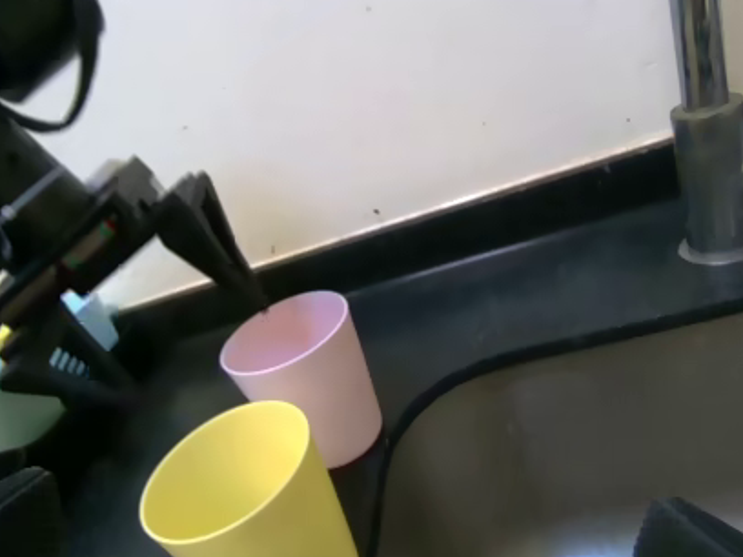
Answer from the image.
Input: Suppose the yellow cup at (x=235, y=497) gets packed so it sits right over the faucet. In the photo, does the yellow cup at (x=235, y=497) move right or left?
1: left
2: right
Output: 2: right
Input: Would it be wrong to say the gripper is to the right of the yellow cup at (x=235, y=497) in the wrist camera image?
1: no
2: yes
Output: 1: no
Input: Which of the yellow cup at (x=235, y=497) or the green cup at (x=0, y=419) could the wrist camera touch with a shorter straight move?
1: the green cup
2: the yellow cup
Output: 2: the yellow cup
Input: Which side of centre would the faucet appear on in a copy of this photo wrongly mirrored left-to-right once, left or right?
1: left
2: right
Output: 1: left
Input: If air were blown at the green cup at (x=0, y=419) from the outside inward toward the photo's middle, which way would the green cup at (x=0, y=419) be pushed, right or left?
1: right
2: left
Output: 1: right
